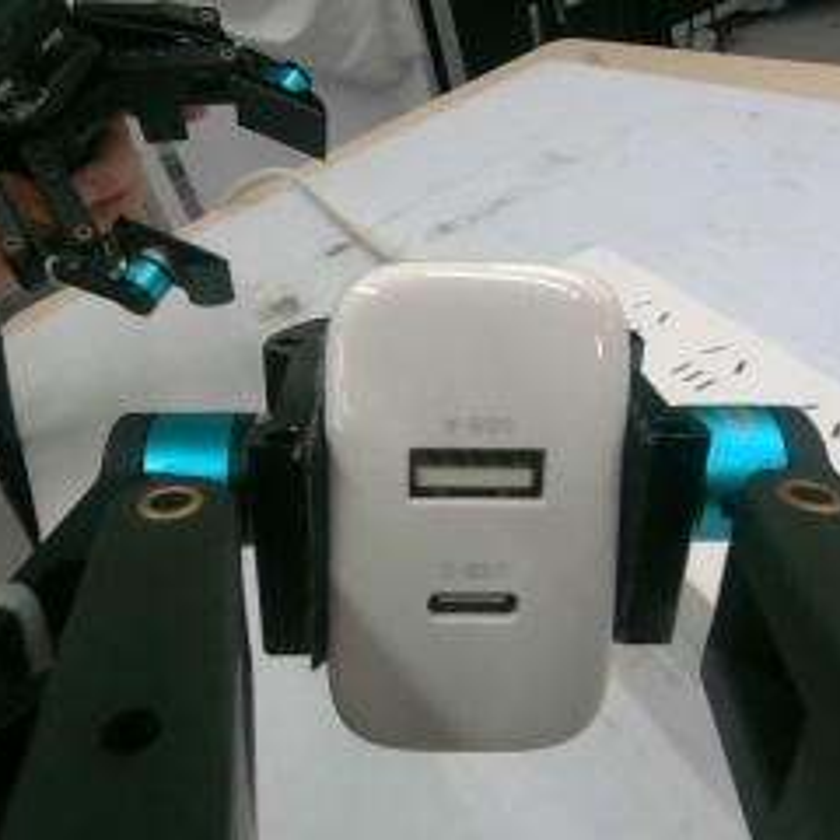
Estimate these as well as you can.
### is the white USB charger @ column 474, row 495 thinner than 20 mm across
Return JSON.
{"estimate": false}

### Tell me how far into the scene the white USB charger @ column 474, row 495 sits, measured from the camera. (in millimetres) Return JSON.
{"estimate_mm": 90}

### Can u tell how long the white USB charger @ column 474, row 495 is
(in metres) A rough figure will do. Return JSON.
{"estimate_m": 0.06}

